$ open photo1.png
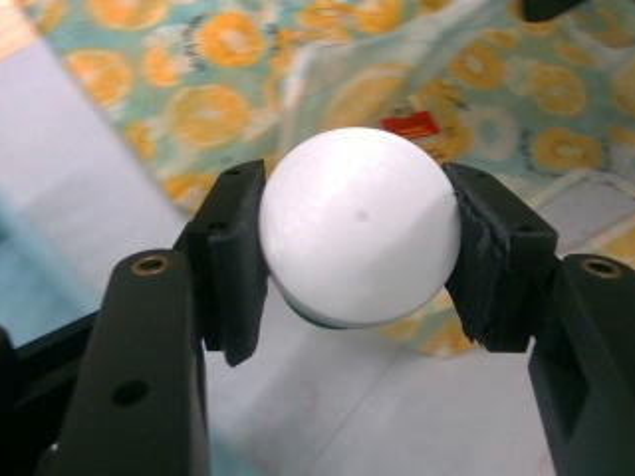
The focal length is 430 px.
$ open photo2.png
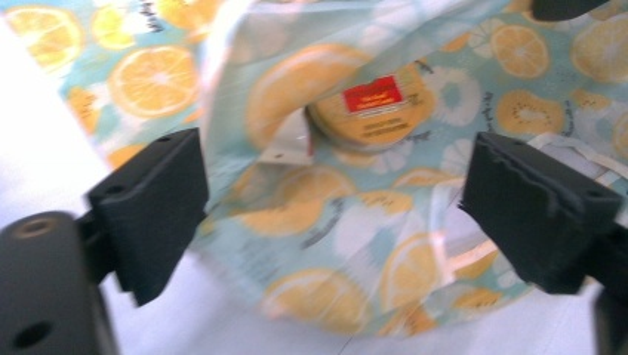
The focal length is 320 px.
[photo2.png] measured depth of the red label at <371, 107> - 7.4 inches
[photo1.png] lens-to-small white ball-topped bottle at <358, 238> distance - 3.7 inches
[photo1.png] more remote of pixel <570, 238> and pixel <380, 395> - Pixel <570, 238>
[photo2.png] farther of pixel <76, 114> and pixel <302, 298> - Pixel <76, 114>
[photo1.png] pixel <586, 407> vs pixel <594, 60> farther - Pixel <594, 60>
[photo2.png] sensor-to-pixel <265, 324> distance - 6.6 inches
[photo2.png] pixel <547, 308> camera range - 7.5 inches
